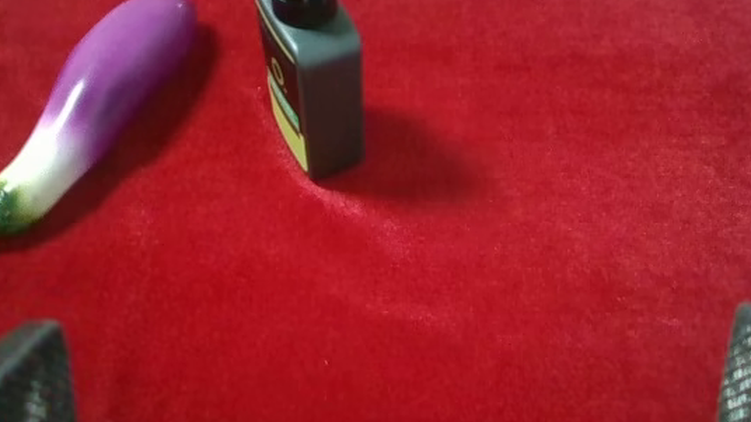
From where the picture was taken, the eggplant is about 44.3 cm away.
Measured along the approach axis, the fingertips are short of the red cloth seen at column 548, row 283 by 26.1 cm.
The straight-line distance between the gripper tips and the pump bottle is 27.7 cm.
The lateral move that lines the hand up with the eggplant is 15.1 cm left.
Lining my fingers up with the red cloth takes a sideways move of 8.7 cm right.
